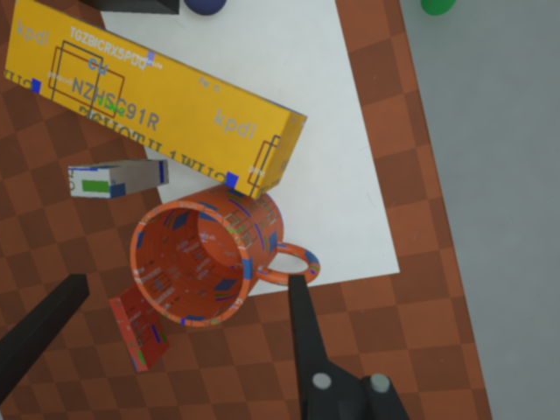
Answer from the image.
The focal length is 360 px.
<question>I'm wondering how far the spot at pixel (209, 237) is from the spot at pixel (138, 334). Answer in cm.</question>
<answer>12.6</answer>
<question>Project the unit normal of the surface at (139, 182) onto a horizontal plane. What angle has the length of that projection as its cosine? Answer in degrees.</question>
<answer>0</answer>
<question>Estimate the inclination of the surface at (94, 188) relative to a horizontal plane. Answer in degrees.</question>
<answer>0</answer>
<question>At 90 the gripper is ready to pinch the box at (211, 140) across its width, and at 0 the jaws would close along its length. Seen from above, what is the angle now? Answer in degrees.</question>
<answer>23</answer>
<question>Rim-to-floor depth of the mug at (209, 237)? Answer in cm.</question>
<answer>10.4</answer>
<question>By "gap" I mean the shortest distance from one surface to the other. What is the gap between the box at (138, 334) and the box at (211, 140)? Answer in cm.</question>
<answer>16.5</answer>
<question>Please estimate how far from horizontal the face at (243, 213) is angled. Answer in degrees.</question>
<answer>90</answer>
